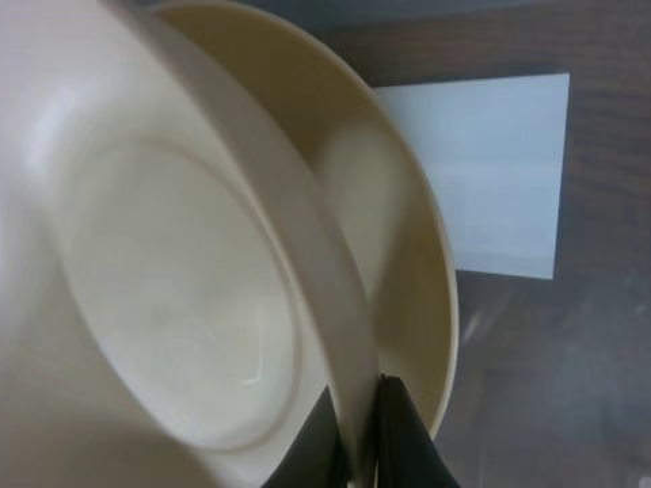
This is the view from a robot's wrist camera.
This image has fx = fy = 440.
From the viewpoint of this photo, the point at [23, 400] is 16.2 centimetres away.
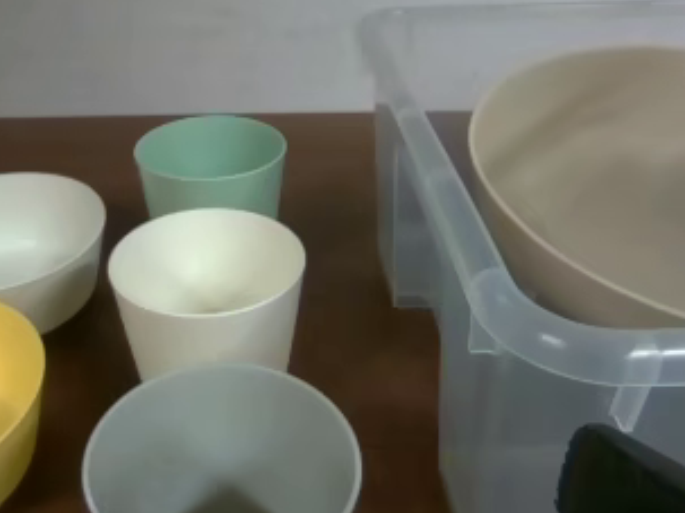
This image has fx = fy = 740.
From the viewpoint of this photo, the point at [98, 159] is 54.2 centimetres away.
